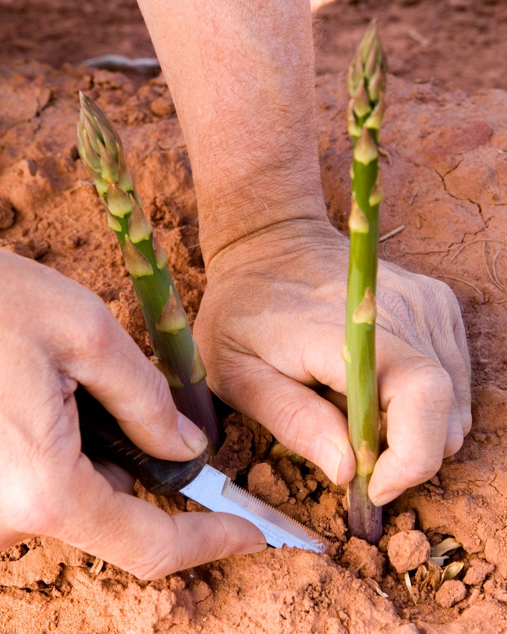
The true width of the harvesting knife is two centimetres.
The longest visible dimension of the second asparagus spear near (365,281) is eighteen centimetres.
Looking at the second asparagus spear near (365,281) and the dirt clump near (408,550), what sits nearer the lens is the second asparagus spear.
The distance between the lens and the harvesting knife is thirty-nine centimetres.
